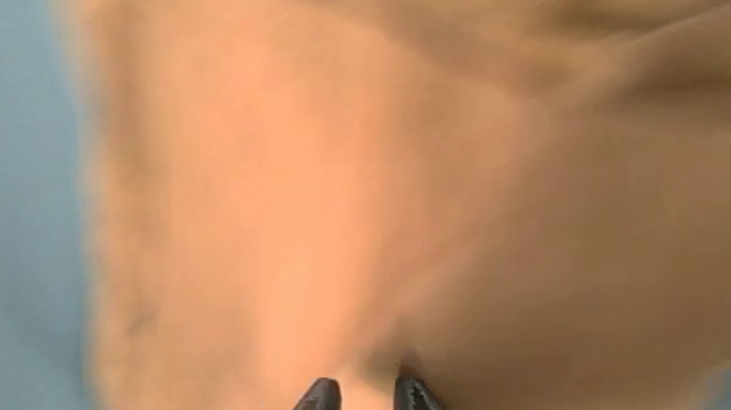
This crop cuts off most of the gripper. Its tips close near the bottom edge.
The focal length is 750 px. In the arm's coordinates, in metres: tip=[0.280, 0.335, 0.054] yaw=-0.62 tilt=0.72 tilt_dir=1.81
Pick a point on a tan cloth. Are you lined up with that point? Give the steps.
Tan cloth: pixel (562, 199)
Spot straight below the gripper: (427, 345)
Offset right in the picture ≈ 0.027 m
Offset up in the picture ≈ 0.039 m
Picture right, in the arm's axes = (cos(yaw), sin(yaw)) = (cos(-0.62), sin(-0.62)) = (0.814, -0.581)
Picture up, in the arm's axes = (-sin(yaw), cos(yaw)) = (0.581, 0.814)
Move = offset right × picture right + offset up × picture up = 0.027 × (0.814, -0.581) + 0.039 × (0.581, 0.814) = (0.045, 0.016) m
New position = tip + move = (0.280, 0.335) + (0.045, 0.016) = (0.325, 0.351) m
Length of the move = √(0.045² + 0.016²) = 0.048 m
Lined up (within 0.02 m)? 0.048 ≥ 0.02, so no
